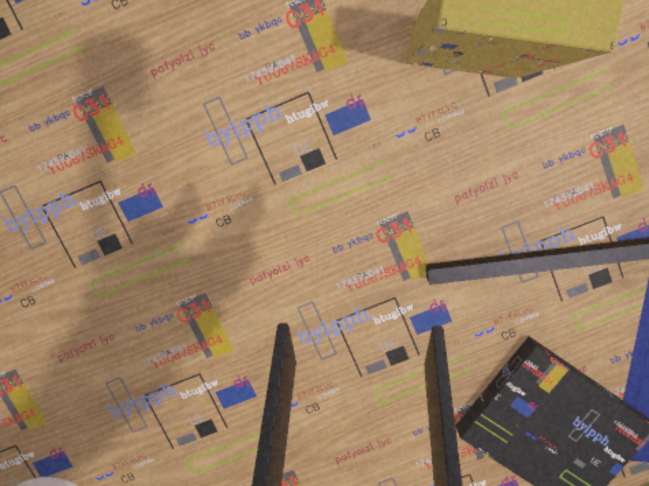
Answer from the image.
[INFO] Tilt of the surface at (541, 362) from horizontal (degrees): 0
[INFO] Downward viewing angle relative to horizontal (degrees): 74
